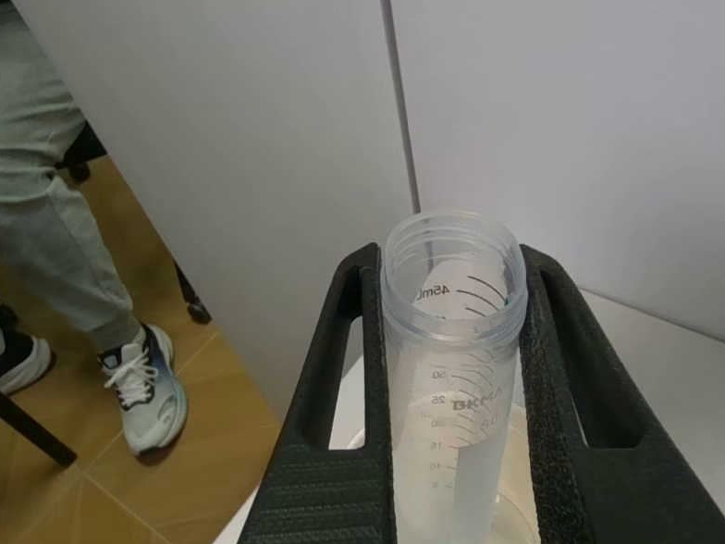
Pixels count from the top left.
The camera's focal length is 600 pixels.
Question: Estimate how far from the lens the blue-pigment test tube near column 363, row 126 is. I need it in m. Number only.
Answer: no blue-pigment test tube in this image

Question: What is the depth value of the emptied tube near column 453, row 372? I need it in m. Number only.
Answer: 0.118

Question: How far does the spot at column 47, row 414 lie from the point of view of this shot? I need it in m. Number only.
Answer: 1.314

Question: Find the depth of the spot at column 75, row 507. I need it in m. Number only.
Answer: 1.154

